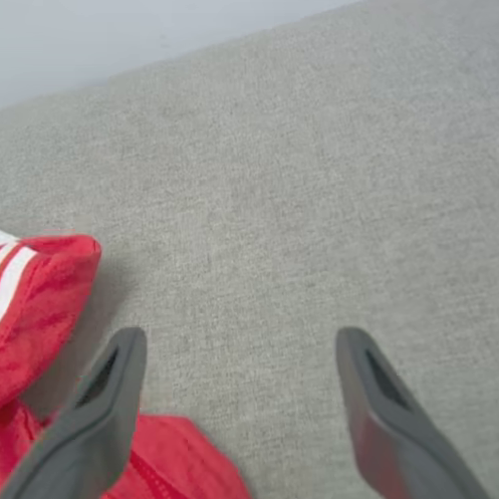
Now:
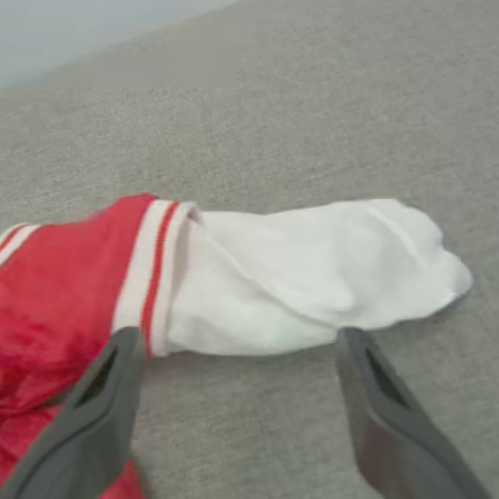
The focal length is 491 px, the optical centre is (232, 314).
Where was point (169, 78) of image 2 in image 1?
[278, 91]
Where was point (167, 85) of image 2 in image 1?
[276, 99]
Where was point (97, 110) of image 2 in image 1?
[206, 119]
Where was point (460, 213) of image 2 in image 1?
out of view
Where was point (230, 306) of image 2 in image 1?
hidden
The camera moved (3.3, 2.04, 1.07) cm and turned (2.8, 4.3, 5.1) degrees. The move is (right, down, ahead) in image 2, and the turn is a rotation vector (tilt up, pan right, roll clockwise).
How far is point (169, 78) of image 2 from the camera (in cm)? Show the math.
Match in image 1: (278, 91)
Lens distortion: small
With the camera's turn undone = (278, 91) rotated by (-2.8, -4.3, -5.1) degrees = (222, 118)
Disparity in x = 222 − 169 = 53 px
Pixels from centre = 222 − 232 = -10 px
Depth = (focal length × move right − pixels from centre × move ahead) ÷ disparity = (491 × 3.3 − (-10) × 1.07) ÷ 53 = (1620.3 − (-10.7)) ÷ 53 = 1631 ÷ 53 = 30.8 cm
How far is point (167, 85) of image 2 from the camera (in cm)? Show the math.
Match in image 1: (276, 99)
Lens distortion: small
With the camera's turn undone = (276, 99) rotated by (-2.8, -4.3, -5.1) degrees = (221, 126)
Disparity in x = 221 − 167 = 54 px
Pixels from centre = 221 − 232 = -11 px
Depth = (focal length × move right − pixels from centre × move ahead) ÷ disparity = (491 × 3.3 − (-11) × 1.07) ÷ 54 = (1620.3 − (-11.77)) ÷ 54 = 1632.07 ÷ 54 = 30.2 cm
